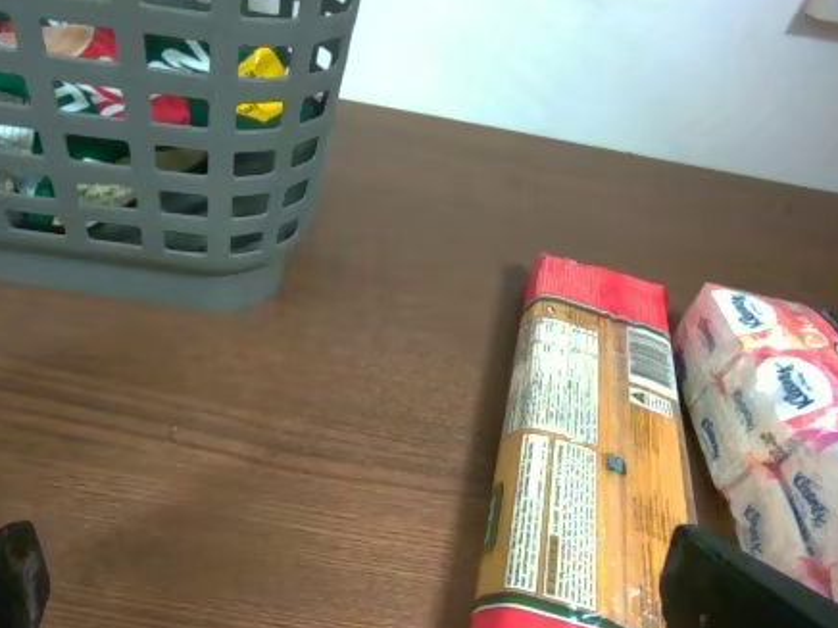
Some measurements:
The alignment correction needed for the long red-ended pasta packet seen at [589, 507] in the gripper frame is 9 cm right and 10 cm down.
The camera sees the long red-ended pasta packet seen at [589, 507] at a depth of 25 cm.
